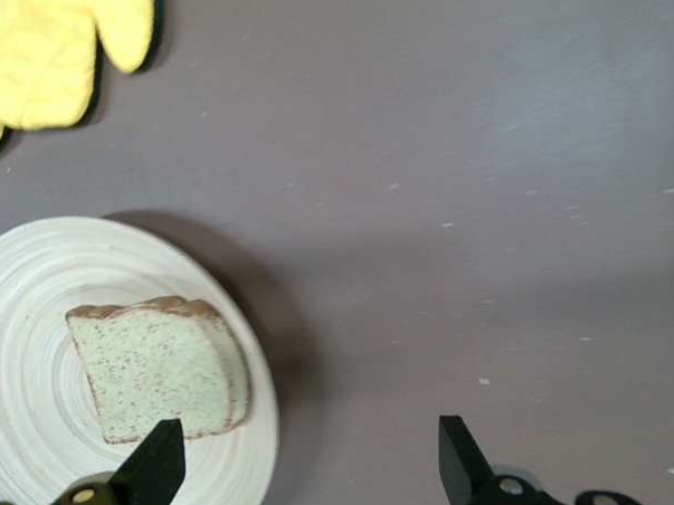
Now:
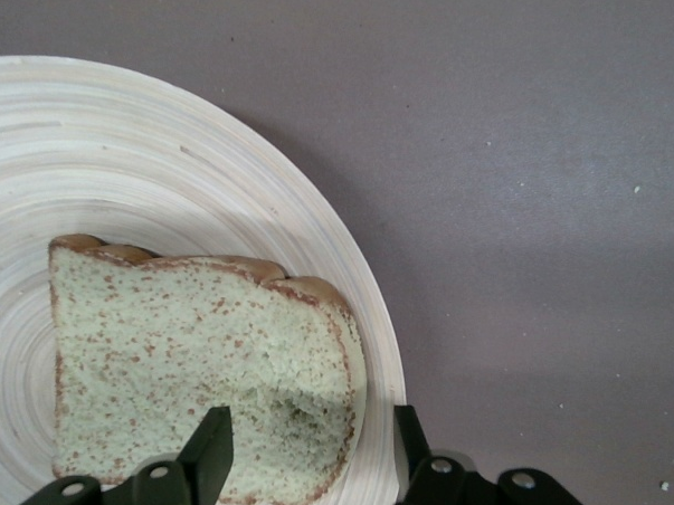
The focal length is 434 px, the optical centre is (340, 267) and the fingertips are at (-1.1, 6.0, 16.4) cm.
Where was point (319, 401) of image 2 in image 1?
[210, 369]
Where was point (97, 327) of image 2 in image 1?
[100, 355]
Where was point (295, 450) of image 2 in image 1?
[210, 400]
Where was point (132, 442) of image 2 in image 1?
[136, 415]
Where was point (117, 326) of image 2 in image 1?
[109, 352]
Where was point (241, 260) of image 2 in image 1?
[155, 300]
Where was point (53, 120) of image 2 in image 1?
[48, 250]
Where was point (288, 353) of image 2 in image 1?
[188, 346]
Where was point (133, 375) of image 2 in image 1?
[125, 377]
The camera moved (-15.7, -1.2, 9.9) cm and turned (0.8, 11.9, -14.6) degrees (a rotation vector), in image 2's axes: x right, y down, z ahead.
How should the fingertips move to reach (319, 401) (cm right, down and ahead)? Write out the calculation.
In image 1: (210, 369)
Lens distortion: small
With the camera's turn undone = (210, 369) rotated by (-0.8, -11.9, 14.6) degrees = (78, 334)
Disparity in x = 78 - 319 = -241 px
Pixels from centre = 78 - 340 = -262 px
Depth = (focal length · move right - pixels from centre · move ahead) / disparity = (434 · (-15.7) - (-262) · 9.9) / (-241) = (-6813.8 - (-2593.8)) / (-241) = -4220 / (-241) = 17.5 cm
Right of the camera = (x - centre x) · depth / focal length = (319 - 340) · 17.5 / 434 = -0.8 cm
Down from the camera = (y - centre y) · depth / focal length = (401 - 267) · 17.5 / 434 = 5.4 cm
Offset = (right, down, depth) - fingertips = (-0.8, 5.4, 17.5) - (-1.1, 6.0, 16.4) = (0.3, -0.6, 1.1) cm
Would closing now pinch that exact spot? maybe
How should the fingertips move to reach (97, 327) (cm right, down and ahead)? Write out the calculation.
In image 1: (100, 355)
Lens distortion: small
With the camera's turn undone = (100, 355) rotated by (-0.8, -11.9, 14.6) degrees = (-54, 290)
Disparity in x = -54 - 97 = -151 px
Pixels from centre = -54 - 340 = -394 px
Depth = (focal length · move right - pixels from centre · move ahead) / disparity = (434 · (-15.7) - (-394) · 9.9) / (-151) = (-6813.8 - (-3900.6)) / (-151) = -2913.2 / (-151) = 19.3 cm
Right of the camera = (x - centre x) · depth / focal length = (97 - 340) · 19.3 / 434 = -10.8 cm
Down from the camera = (y - centre y) · depth / focal length = (327 - 267) · 19.3 / 434 = 2.7 cm
Offset = (right, down, depth) - fingertips = (-10.8, 2.7, 19.3) - (-1.1, 6.0, 16.4) = (-9.7, -3.3, 2.9) cm
Would closing now pinch that exact spot? no
